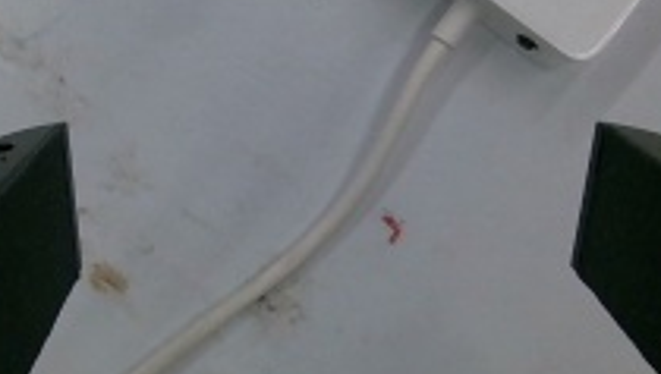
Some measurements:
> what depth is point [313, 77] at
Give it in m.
0.260
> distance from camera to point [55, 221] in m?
0.100
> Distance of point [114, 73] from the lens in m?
0.257
